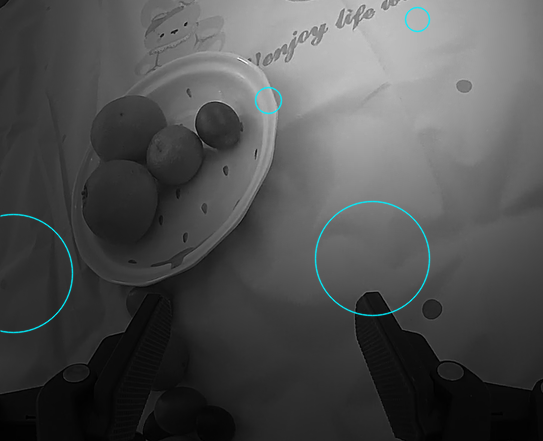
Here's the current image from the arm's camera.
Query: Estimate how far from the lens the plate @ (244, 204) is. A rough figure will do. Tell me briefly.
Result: Relative to the camera, the plate @ (244, 204) sits at a depth of 9 inches.
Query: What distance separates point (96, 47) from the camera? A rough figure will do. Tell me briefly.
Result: The z-distance from the camera to point (96, 47) is 15 inches.
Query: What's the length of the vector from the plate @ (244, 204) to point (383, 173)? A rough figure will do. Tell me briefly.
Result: Point (383, 173) lies at a distance from the plate @ (244, 204) of about 3 inches.
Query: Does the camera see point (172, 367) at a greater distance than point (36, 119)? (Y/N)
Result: N.
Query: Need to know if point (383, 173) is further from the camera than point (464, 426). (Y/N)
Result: Y.
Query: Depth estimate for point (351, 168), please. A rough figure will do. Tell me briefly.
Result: From the viewpoint of this photo, point (351, 168) is 8 inches away.
